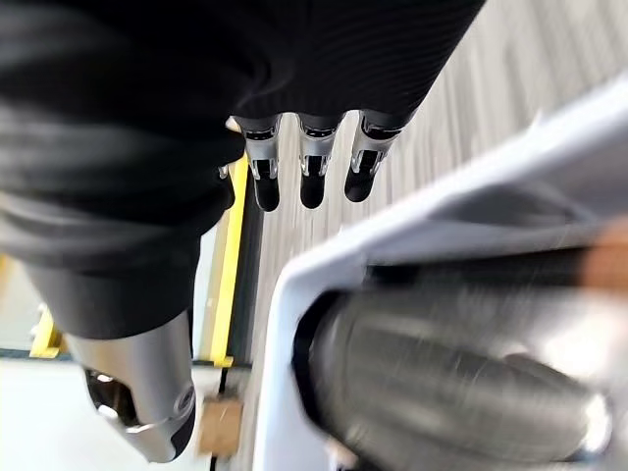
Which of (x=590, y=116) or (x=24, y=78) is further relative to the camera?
(x=590, y=116)

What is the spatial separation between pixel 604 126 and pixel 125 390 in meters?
0.20

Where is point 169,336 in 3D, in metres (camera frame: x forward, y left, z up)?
(0.075, 0.031, -0.021)

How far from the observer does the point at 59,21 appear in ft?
0.12

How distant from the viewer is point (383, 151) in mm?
147

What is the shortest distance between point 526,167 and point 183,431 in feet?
0.62

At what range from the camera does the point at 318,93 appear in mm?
78

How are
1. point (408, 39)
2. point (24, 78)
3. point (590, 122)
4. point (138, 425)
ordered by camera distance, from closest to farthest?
point (24, 78) < point (408, 39) < point (138, 425) < point (590, 122)

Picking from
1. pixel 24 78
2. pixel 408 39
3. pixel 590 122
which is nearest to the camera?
pixel 24 78

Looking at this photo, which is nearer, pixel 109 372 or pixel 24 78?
pixel 24 78

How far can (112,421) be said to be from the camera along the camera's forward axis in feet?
0.27

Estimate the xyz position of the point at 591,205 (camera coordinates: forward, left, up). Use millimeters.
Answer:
(172, -163, 25)

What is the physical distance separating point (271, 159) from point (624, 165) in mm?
171

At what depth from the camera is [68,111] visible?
1.79 inches

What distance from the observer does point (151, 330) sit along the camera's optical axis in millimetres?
71

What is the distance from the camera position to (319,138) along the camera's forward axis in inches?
5.69

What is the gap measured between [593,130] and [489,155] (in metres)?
0.04

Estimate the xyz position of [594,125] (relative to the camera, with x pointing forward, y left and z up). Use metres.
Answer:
(0.131, -0.127, 0.054)

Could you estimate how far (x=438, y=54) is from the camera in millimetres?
70

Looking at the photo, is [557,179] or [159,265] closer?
[159,265]

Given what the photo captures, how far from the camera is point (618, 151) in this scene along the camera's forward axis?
137 mm

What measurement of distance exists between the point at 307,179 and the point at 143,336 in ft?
0.41

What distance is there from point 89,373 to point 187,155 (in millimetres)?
58
